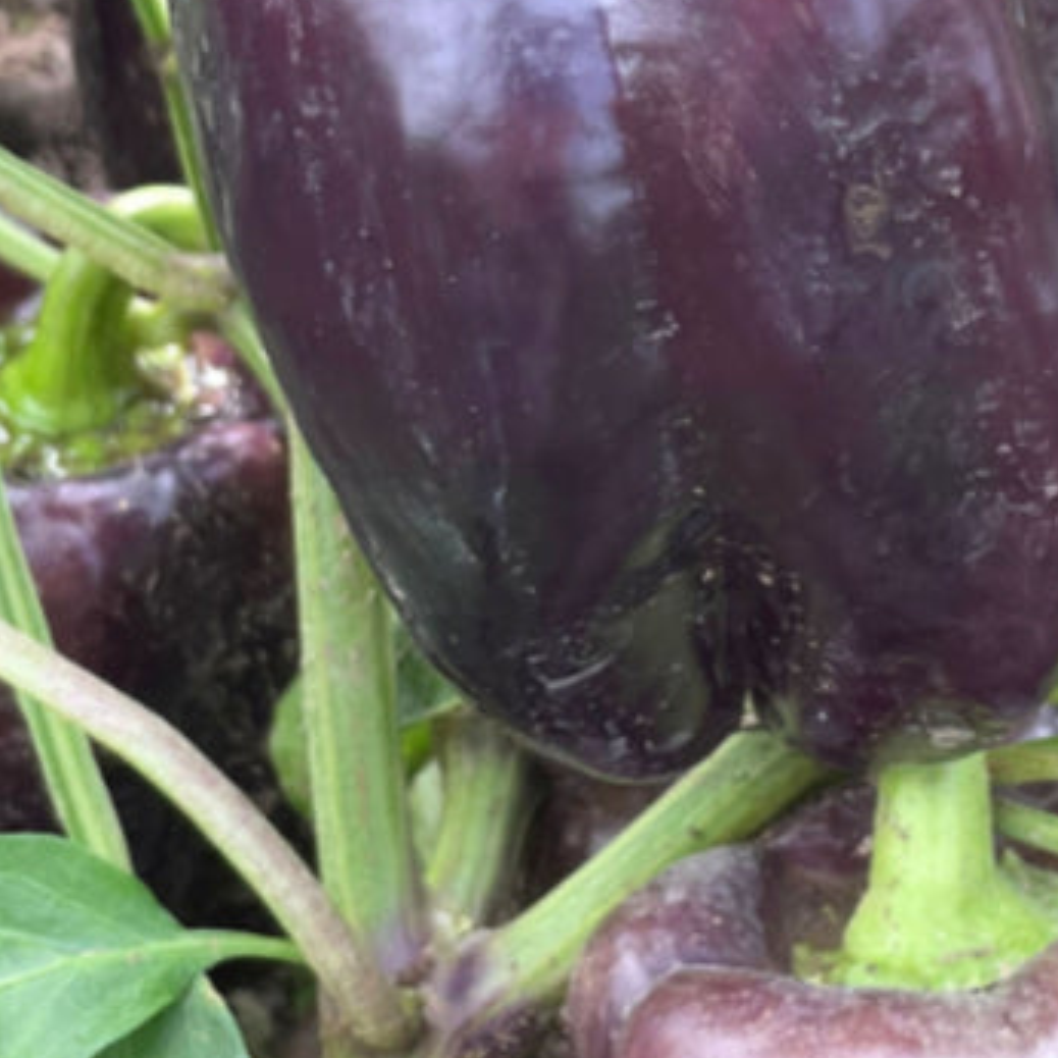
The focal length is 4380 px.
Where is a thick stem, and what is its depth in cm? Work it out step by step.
Position in the image: (353, 726)
Opposite edges: (304, 444), (389, 970)
Size in the image = √((389 − 304)² + (970 − 444)²) = 533 px
Actual size ≈ 5.8 cm
Depth = focal length × actual size ÷ size in the image = 4380 × 5.8 ÷ 533 = 47.7 cm
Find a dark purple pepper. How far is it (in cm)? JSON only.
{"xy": [720, 200], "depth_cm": 40.1}
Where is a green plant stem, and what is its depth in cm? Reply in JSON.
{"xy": [59, 695], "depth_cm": 45.5}
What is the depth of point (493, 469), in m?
0.407
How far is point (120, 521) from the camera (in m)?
0.567
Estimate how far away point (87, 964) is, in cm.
44.1
